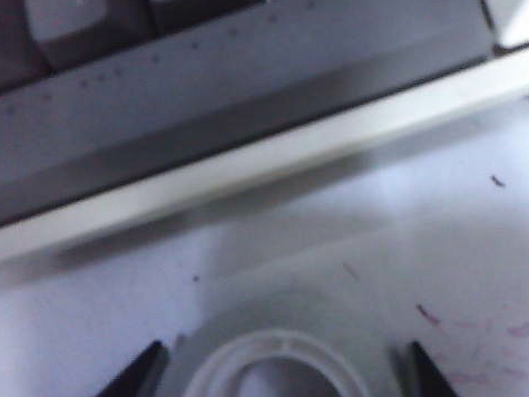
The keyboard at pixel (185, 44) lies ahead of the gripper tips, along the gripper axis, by 0.3 inches.
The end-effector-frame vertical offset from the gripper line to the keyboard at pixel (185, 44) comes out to 2.2 inches up.
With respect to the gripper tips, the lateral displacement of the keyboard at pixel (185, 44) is 0.5 inches to the left.
